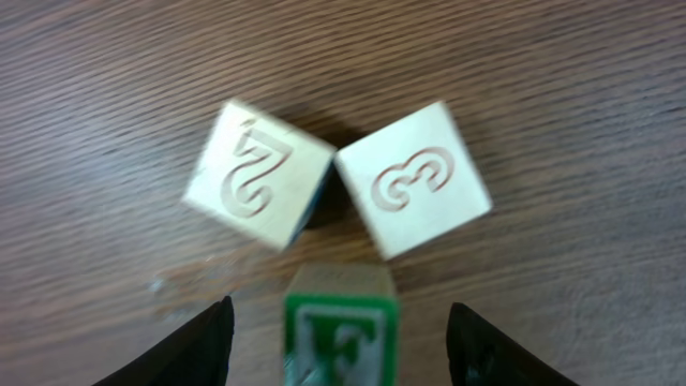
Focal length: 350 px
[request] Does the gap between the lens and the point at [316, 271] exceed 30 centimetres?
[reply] no
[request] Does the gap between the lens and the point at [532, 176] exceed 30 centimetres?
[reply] no
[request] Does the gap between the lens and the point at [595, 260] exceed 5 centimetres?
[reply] yes
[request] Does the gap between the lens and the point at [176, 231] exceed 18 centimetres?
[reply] no
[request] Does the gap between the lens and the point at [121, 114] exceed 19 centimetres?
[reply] no
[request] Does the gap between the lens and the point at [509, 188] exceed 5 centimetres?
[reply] yes
